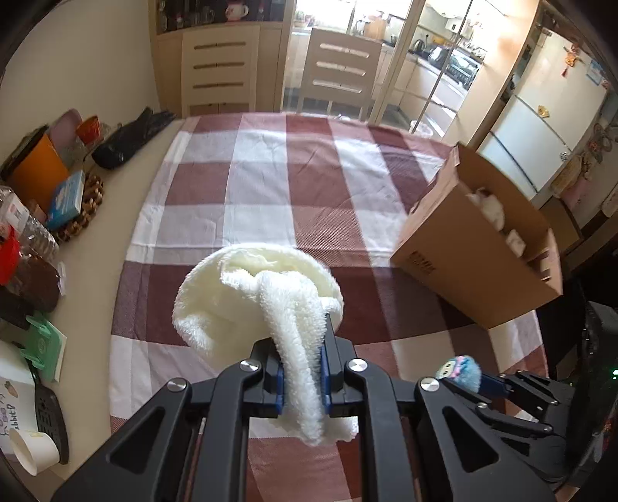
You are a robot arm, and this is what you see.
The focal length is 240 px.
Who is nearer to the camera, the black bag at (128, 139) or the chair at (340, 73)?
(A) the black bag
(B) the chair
A
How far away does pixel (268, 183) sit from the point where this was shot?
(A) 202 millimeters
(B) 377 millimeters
B
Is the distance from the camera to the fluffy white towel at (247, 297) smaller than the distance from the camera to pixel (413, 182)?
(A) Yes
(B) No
A
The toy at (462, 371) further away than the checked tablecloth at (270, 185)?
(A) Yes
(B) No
B
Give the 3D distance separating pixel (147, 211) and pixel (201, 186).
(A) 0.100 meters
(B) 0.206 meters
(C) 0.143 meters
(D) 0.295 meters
A
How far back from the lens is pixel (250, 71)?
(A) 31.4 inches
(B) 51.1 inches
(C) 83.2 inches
A
